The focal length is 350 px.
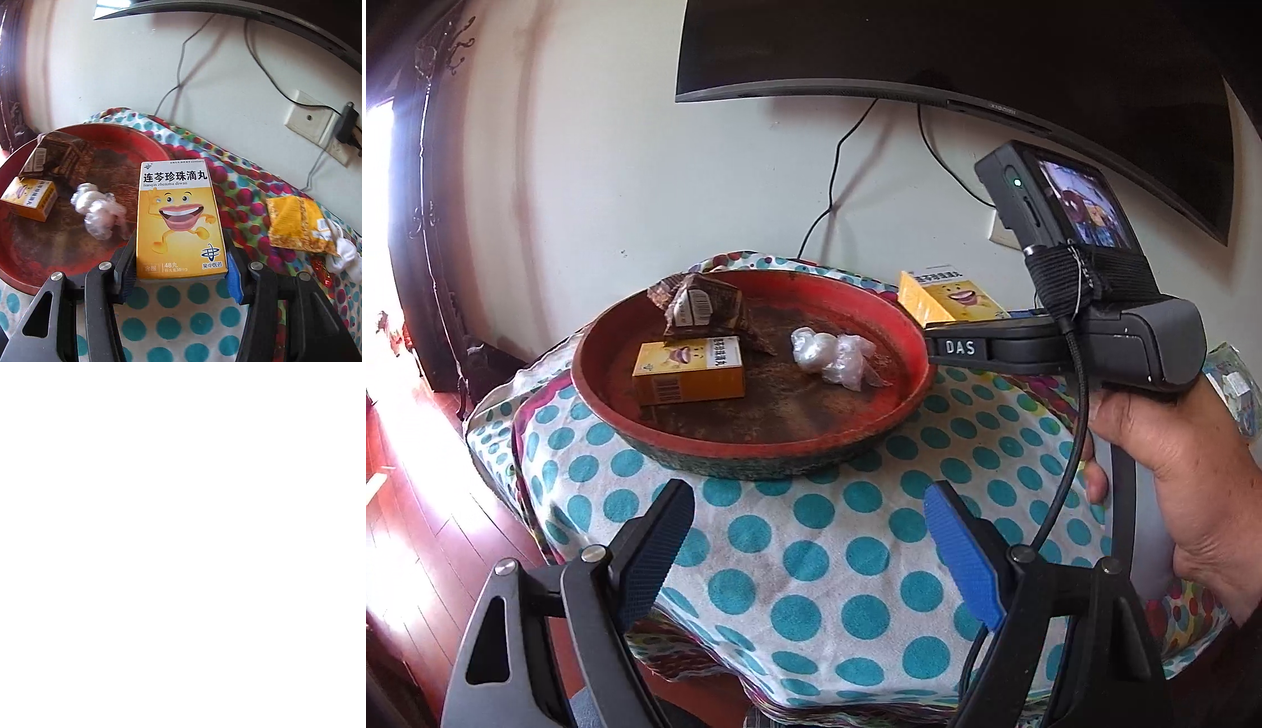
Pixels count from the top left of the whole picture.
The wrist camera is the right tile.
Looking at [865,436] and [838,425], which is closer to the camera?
[865,436]

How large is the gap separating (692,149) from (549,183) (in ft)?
1.740

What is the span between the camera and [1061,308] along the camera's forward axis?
0.095 m

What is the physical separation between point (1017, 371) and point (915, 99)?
437 mm

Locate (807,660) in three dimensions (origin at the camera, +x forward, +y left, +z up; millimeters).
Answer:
(130, 0, -134)

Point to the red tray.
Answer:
[753,441]

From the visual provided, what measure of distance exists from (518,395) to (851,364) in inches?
21.89

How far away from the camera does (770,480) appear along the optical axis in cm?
21.0

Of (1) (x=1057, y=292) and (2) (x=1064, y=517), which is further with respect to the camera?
(2) (x=1064, y=517)

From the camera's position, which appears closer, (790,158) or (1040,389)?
(1040,389)

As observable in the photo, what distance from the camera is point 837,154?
0.456 meters

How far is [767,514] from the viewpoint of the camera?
0.620ft

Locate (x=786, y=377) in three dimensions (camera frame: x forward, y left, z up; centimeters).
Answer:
(30.5, 1.9, 0.8)

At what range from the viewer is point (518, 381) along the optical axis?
47.6 cm

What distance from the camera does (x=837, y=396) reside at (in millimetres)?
286

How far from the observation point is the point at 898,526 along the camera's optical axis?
0.618 ft

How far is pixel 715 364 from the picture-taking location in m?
0.256

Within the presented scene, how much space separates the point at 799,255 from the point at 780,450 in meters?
0.458
